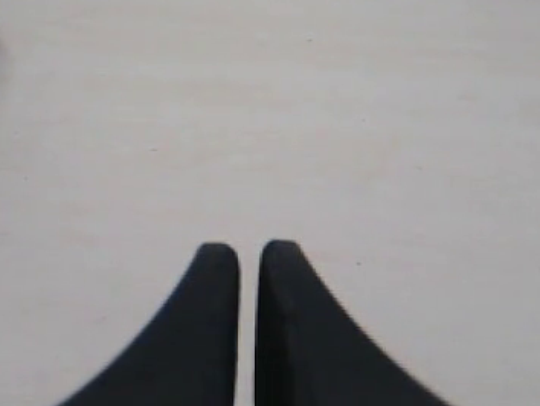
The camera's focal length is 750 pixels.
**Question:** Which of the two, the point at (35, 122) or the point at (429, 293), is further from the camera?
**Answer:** the point at (35, 122)

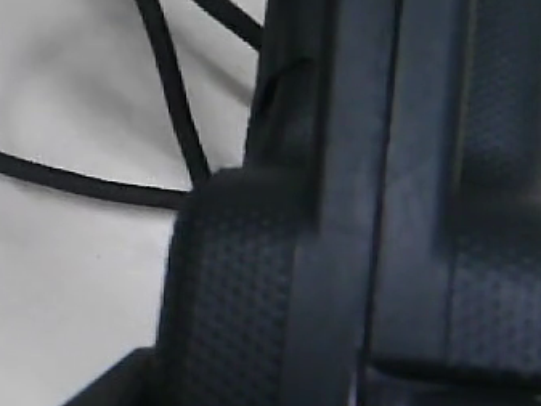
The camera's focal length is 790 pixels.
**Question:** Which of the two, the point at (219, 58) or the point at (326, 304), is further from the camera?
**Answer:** the point at (219, 58)

